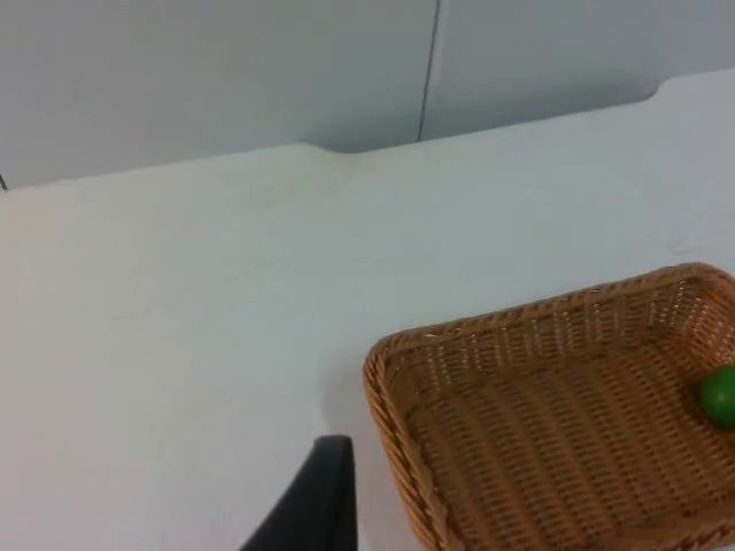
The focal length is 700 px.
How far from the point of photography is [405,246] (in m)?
0.63

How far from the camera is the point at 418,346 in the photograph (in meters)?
0.49

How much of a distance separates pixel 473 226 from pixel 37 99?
0.40 meters

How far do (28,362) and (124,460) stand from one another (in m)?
0.12

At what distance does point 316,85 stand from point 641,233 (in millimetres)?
338

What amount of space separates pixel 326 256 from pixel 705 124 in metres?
0.46

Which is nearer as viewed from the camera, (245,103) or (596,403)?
(596,403)

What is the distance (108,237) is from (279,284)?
0.517 ft

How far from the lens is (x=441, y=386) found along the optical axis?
520 mm

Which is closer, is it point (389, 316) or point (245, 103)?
point (389, 316)

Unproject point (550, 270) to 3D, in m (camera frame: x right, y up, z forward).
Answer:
(0.158, 0.016, 0.624)

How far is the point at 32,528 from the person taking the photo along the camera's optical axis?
45.1cm

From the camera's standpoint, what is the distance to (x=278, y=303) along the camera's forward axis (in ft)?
1.90

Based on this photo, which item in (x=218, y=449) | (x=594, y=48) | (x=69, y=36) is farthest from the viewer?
(x=594, y=48)

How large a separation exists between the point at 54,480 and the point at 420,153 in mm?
444

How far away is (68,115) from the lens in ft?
2.04

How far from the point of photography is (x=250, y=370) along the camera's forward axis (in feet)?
1.76

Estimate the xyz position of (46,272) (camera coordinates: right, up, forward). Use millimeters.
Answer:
(-268, 13, 586)

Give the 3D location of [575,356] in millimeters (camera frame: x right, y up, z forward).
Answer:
(159, -53, 551)

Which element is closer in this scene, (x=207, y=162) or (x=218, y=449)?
(x=218, y=449)

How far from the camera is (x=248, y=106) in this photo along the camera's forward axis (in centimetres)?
67.4

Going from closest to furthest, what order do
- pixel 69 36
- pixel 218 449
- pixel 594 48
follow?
1. pixel 218 449
2. pixel 69 36
3. pixel 594 48

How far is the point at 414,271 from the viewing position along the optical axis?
61.2 cm
